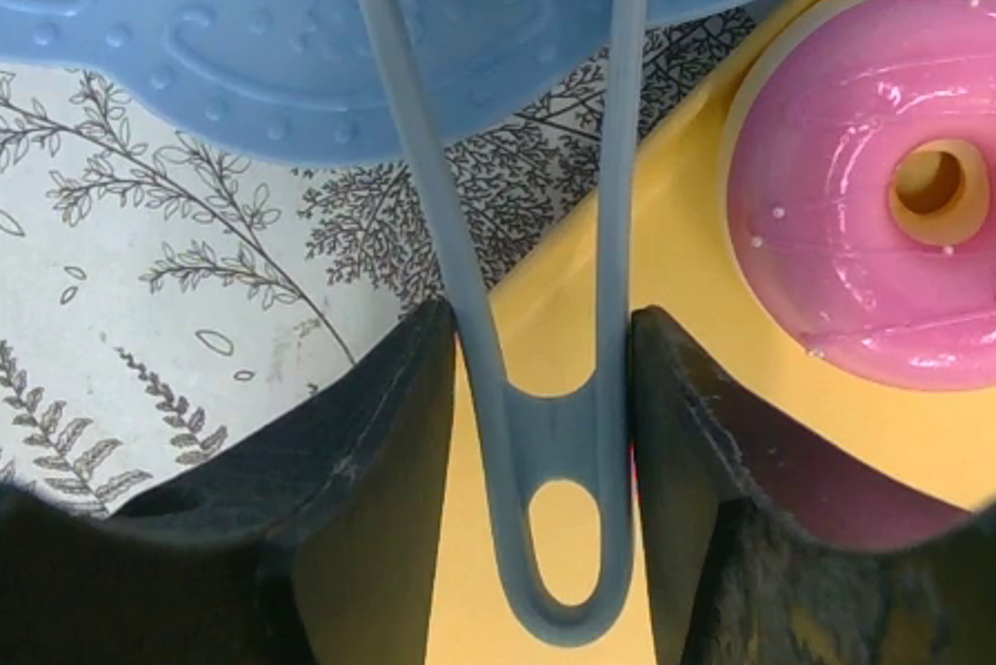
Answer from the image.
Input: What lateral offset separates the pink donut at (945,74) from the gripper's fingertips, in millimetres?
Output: 59 millimetres to the right.
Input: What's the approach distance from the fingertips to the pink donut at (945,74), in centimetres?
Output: 2.3 centimetres.
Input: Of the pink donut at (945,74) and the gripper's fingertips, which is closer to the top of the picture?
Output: The pink donut at (945,74).
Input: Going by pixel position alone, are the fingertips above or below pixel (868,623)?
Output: Above.
